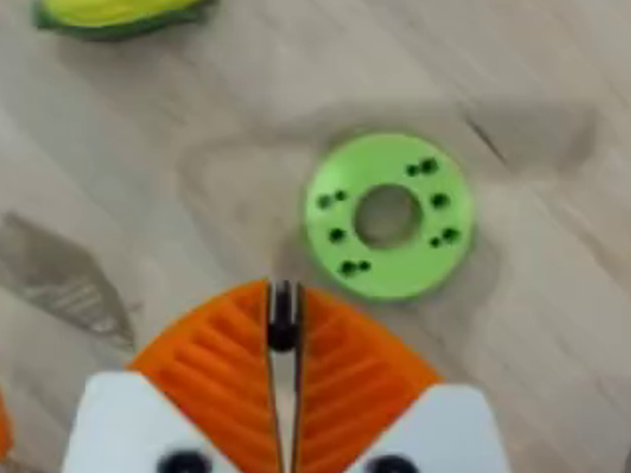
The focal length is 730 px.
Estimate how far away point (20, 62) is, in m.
0.400
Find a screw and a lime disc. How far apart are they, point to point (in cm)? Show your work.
Screw: at (284, 324), depth ≈ 18.1 cm
Lime disc: at (389, 213), depth ≈ 40.4 cm
Offset across the image ≈ 7.9 cm
Depth offset = 40.4 - 18.1 = 22.3 cm
Straight-line distance = √(offset across the image² + depth offset²) = √(7.9² + 22.3²) = 23.7 cm
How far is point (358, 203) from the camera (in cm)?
40.2
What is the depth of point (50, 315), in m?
0.428
